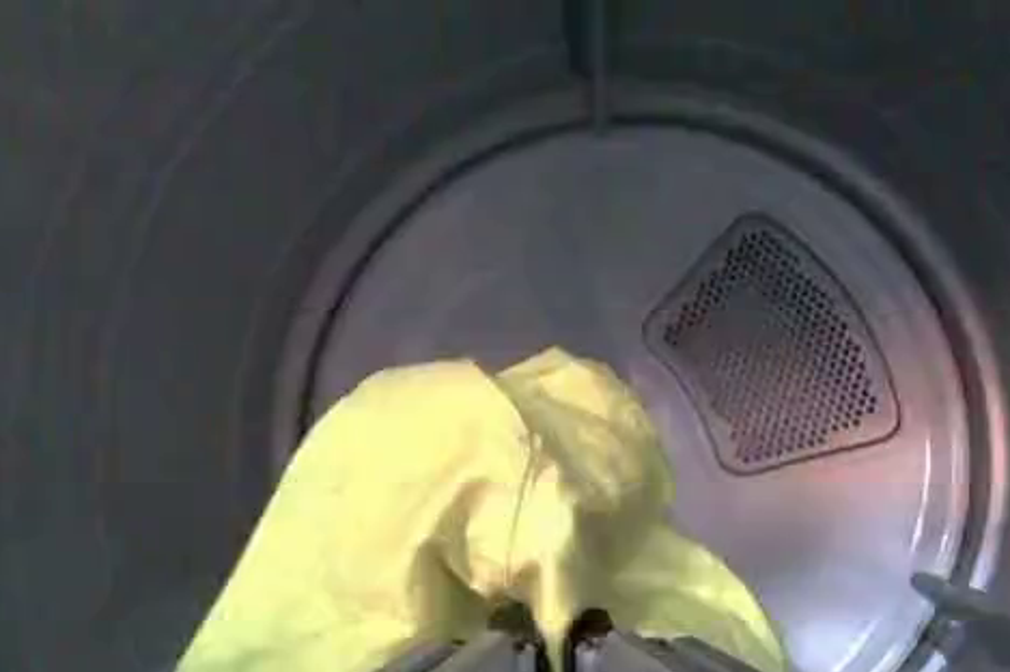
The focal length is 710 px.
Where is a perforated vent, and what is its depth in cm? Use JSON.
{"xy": [774, 414], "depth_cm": 66.8}
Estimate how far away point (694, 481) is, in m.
0.69
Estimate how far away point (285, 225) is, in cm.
60.5
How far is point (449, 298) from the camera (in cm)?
72.2
